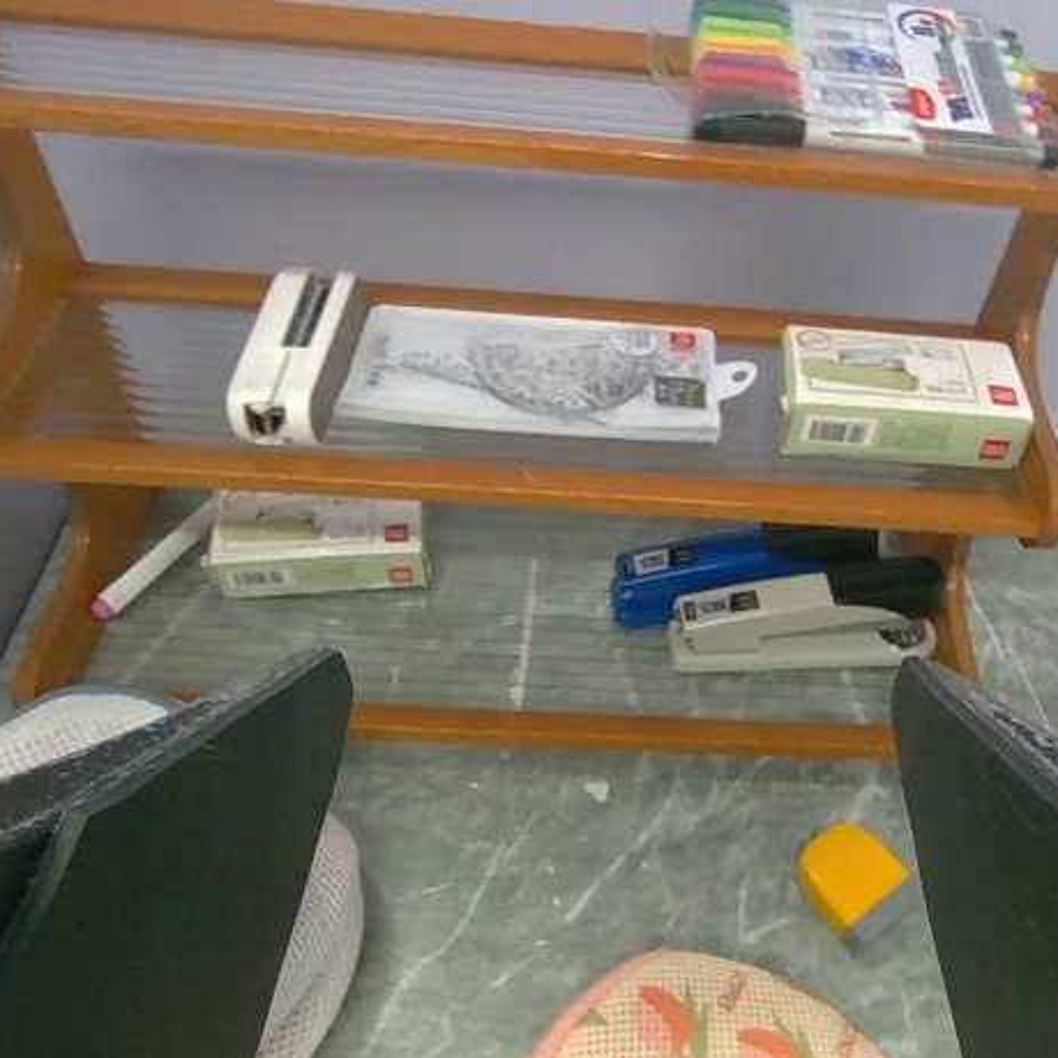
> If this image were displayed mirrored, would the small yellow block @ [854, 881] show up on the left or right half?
Left
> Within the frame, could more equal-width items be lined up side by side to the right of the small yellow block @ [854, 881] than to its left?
No
